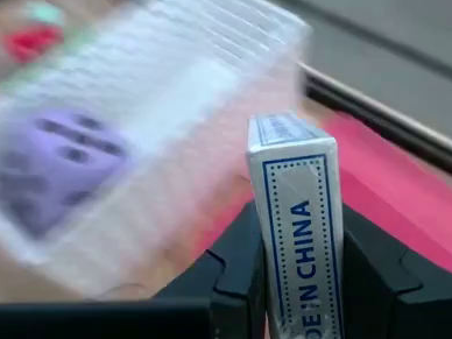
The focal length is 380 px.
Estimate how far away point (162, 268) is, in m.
0.346
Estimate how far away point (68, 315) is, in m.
0.035
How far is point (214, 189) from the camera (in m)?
0.375
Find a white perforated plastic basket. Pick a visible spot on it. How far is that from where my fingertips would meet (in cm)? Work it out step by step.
Where the fingertips would meet: pixel (305, 224), depth: about 10.9 cm
White perforated plastic basket: pixel (182, 66), depth: about 45.3 cm
Forward = object depth - fingertip depth = 45.3 - 10.9 = 34.4 cm
Right of the fingertips: about -11.3 cm
Down from the fingertips: about -12.9 cm
Total distance = sqrt(forward^2 + right^2 + down^2) = sqrt(34.4^2 + (-11.3)^2 + (-12.9)^2) = 38.4 cm
